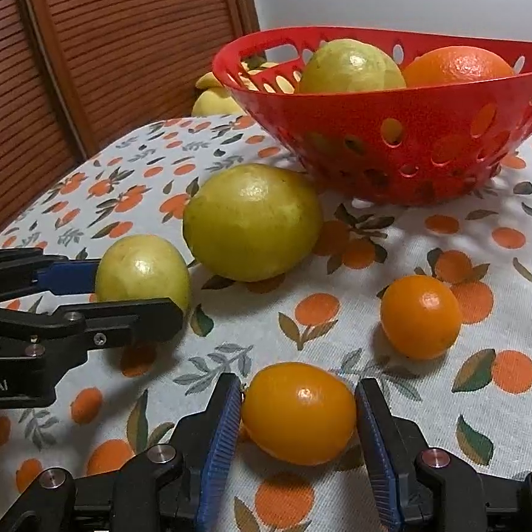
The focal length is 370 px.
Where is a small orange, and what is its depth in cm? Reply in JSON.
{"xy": [420, 309], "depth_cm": 13.6}
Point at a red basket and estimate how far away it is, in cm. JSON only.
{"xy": [429, 144], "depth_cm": 15.8}
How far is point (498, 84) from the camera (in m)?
0.119
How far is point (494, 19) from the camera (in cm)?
133.9
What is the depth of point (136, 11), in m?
0.719
